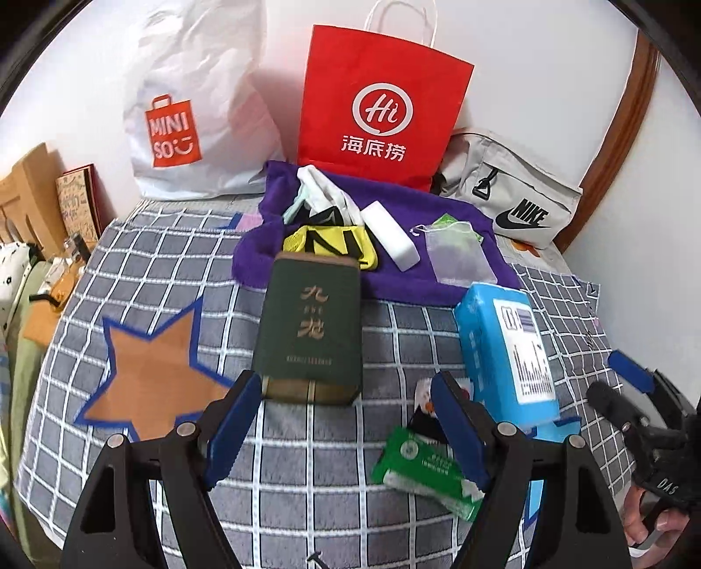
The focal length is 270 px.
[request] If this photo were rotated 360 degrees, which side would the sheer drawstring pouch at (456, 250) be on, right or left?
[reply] right
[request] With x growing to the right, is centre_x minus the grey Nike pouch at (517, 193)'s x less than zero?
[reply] yes
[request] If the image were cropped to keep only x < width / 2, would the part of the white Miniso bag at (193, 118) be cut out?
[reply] no
